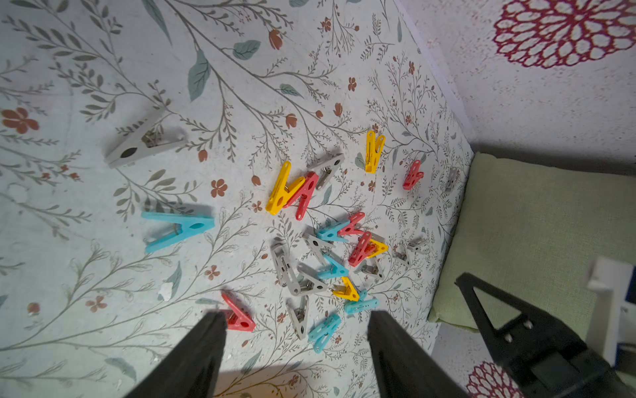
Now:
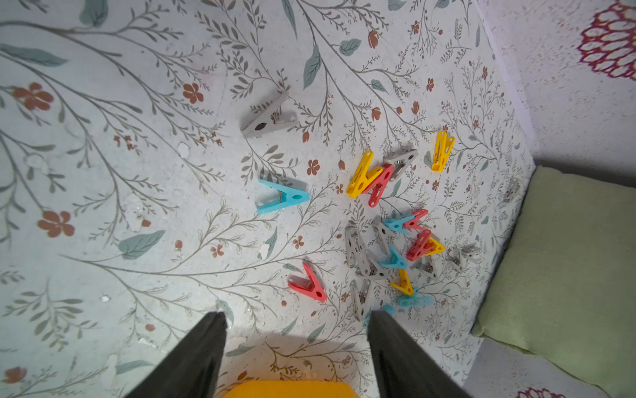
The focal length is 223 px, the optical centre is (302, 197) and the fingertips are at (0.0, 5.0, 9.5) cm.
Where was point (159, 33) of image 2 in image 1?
out of view
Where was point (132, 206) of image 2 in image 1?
out of view
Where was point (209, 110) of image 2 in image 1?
[52, 139]
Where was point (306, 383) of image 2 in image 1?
out of view
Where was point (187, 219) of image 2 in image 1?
[42, 275]
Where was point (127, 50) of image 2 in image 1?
out of view
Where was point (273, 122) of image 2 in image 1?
[147, 145]
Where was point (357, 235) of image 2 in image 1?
[284, 253]
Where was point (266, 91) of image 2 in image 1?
[137, 109]
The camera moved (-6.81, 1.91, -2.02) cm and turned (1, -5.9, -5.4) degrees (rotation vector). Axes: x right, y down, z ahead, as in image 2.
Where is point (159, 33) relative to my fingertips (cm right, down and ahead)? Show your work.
In image 1: out of view, so can't triangulate
Depth: about 15.2 cm
Right of the camera: about -9.8 cm
Down from the camera: about -10.5 cm
Offset = (right, down, depth) - fingertips = (-9.8, -10.5, 15.2) - (0.0, 5.0, 9.5) = (-9.8, -15.5, 5.7) cm
If I closed now, would that point be between the fingertips? no
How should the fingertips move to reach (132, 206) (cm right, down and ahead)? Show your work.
In image 1: out of view, so can't triangulate
Depth: about 16.6 cm
Right of the camera = (x - centre x) * depth / focal length = (132 - 302) * 16.6 / 223 = -12.7 cm
Down from the camera = (y - centre y) * depth / focal length = (206 - 197) * 16.6 / 223 = 0.7 cm
Offset = (right, down, depth) - fingertips = (-12.7, 0.7, 16.6) - (0.0, 5.0, 9.5) = (-12.7, -4.3, 7.1) cm
If I closed now, would that point be between the fingertips? no
